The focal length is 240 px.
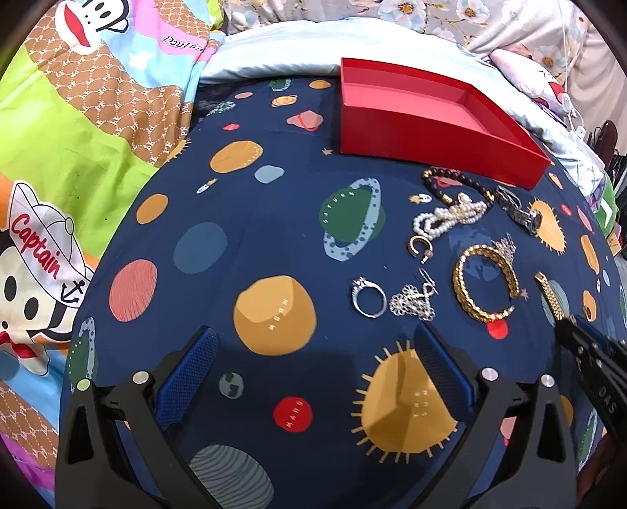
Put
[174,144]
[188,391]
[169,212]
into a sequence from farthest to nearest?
[174,144]
[169,212]
[188,391]

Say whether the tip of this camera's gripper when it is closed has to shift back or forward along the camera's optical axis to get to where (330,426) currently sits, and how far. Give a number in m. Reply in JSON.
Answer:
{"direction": "back", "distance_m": 0.033}

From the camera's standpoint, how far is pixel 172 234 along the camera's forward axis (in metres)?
0.160

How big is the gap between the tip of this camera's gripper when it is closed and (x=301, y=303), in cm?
1.0

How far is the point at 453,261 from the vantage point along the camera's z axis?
147 mm

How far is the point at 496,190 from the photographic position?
0.179 metres

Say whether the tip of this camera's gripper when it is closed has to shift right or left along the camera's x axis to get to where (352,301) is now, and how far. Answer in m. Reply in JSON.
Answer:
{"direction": "right", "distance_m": 0.022}

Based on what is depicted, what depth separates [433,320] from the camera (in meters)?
0.126

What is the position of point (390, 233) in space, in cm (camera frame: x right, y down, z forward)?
(5.3, -1.4, 15.9)

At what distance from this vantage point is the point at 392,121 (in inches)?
6.56

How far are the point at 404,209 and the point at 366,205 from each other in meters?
0.029

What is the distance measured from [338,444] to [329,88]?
418mm

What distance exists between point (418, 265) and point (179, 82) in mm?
436

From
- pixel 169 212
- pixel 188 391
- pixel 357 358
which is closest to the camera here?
pixel 188 391

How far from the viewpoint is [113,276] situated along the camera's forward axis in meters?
0.139

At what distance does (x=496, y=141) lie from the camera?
0.157m

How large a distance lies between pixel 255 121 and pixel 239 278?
0.207 metres

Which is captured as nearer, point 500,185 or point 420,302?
point 420,302

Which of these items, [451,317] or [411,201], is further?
[411,201]

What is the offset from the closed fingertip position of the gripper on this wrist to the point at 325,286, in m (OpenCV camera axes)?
(0.007, -0.016, 0.008)

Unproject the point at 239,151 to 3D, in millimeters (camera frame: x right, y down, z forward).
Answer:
(-73, -102, 214)

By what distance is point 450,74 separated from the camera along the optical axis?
35.5 cm

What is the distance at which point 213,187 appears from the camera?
0.609 feet

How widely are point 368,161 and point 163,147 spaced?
0.887 ft

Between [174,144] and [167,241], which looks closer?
[167,241]

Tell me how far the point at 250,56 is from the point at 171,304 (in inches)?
18.33

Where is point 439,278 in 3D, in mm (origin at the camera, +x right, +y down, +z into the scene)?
(82, 16, 140)
